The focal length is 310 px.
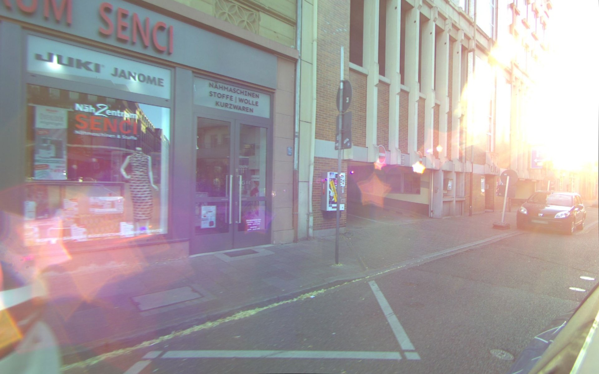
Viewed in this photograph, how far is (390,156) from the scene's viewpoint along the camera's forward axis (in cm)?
1076

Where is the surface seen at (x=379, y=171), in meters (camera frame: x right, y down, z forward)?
(4.35, -0.61, 16.06)

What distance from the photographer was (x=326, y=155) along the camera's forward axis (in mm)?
8562

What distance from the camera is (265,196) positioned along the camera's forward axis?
23.7ft

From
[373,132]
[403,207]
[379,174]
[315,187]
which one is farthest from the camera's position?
[379,174]

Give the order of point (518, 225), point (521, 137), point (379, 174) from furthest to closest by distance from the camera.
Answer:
point (521, 137) → point (379, 174) → point (518, 225)

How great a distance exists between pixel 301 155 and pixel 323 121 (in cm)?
126

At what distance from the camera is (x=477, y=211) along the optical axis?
15842 mm

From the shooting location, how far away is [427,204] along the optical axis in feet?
46.2

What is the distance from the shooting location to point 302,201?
7.98m

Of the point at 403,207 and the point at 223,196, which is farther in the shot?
the point at 403,207

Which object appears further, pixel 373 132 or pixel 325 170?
pixel 373 132

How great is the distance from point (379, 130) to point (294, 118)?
4003mm

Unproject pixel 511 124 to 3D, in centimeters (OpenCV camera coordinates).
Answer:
(1356, -354, 1942)

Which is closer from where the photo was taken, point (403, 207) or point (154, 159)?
point (154, 159)

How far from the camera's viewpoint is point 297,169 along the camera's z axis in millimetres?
7707

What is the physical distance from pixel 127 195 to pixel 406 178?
489 inches

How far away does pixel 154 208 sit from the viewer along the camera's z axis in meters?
6.68

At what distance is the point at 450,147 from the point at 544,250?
23.9 ft

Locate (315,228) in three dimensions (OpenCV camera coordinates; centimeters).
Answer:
(54, 118, 835)

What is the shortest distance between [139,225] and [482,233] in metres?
10.3

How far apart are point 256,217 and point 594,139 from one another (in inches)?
2307

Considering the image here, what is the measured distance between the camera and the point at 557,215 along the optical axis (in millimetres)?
11076
